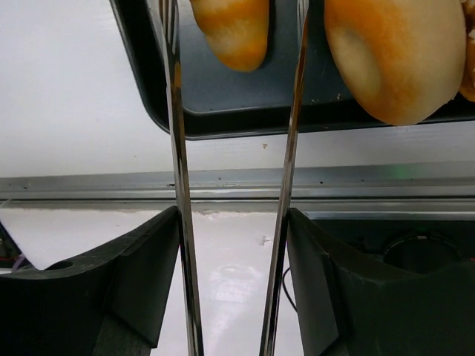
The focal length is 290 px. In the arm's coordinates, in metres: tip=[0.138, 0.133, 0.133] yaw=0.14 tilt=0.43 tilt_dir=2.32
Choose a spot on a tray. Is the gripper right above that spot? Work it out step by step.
Tray: pixel (228, 103)
Spot straight below the gripper: (271, 137)
Offset right in the image ≈ -0.040 m
Offset up in the image ≈ 0.021 m
Image right, in the arm's axes = (cos(yaw), sin(yaw)) = (cos(0.14), sin(0.14)) = (0.990, 0.140)
Image up, in the arm's axes = (-sin(yaw), cos(yaw)) = (-0.140, 0.990)
Move = offset right × image right + offset up × image up = -0.040 × (0.990, 0.140) + 0.021 × (-0.140, 0.990) = (-0.043, 0.015) m
Target = tip + move = (0.138, 0.133) + (-0.043, 0.015) = (0.095, 0.148) m
Distance to move = √((-0.043)² + 0.015²) = 0.046 m
Lined up (within 0.02 m)? 0.046 ≥ 0.02, so no
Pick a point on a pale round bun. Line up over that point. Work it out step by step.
Pale round bun: pixel (398, 50)
Spot straight below the gripper: (271, 137)
Offset right in the image ≈ 0.068 m
Offset up in the image ≈ 0.074 m
Image right, in the arm's axes = (cos(yaw), sin(yaw)) = (cos(0.14), sin(0.14)) = (0.990, 0.140)
Image up, in the arm's axes = (-sin(yaw), cos(yaw)) = (-0.140, 0.990)
Move = offset right × image right + offset up × image up = 0.068 × (0.990, 0.140) + 0.074 × (-0.140, 0.990) = (0.057, 0.083) m
Target = tip + move = (0.138, 0.133) + (0.057, 0.083) = (0.195, 0.216) m
Distance to move = √(0.057² + 0.083²) = 0.101 m
Lined up already (within 0.02 m)? 0.101 ≥ 0.02, so no
